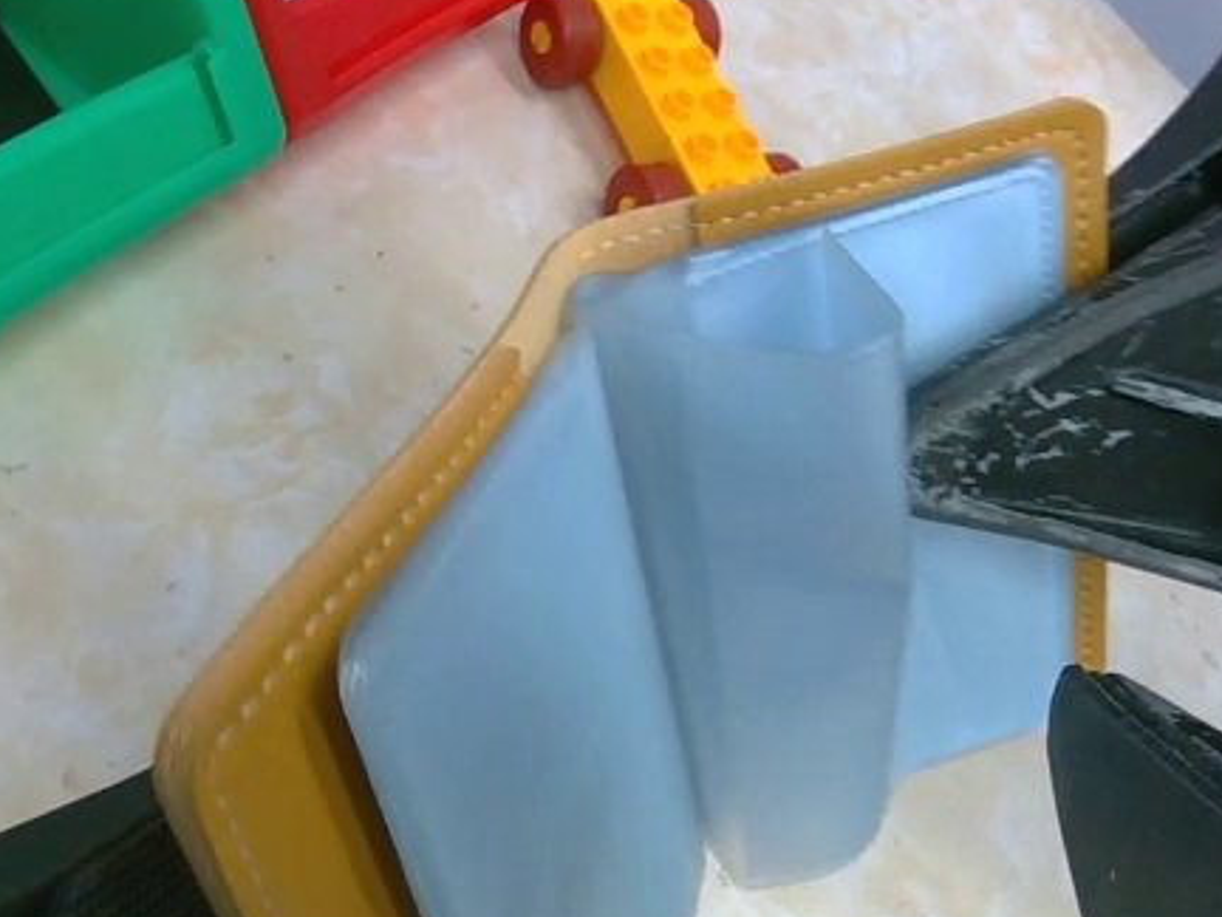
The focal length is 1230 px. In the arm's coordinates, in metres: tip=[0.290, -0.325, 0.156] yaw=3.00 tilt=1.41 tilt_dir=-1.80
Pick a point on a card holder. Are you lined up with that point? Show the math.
Card holder: pixel (623, 632)
Going straight down, the gripper lands at: (689, 720)
Error right in the picture: about -0.014 m
Error up in the picture: about 0.005 m
Picture right, in the arm's axes = (cos(yaw), sin(yaw)) = (cos(3.00), sin(3.00)) = (-0.990, 0.141)
Picture up, in the arm's axes = (-sin(yaw), cos(yaw)) = (-0.141, -0.990)
Move = error right * picture right + error up * picture up = -0.014 * (-0.990, 0.141) + 0.005 * (-0.141, -0.990) = (0.013, -0.007) m
Target = tip + move = (0.290, -0.325) + (0.013, -0.007) = (0.303, -0.332) m
Length of the move = sqrt(0.013^2 + (-0.007)^2) = 0.015 m
Lined up (within 0.02 m)? 0.015 < 0.02, so yes
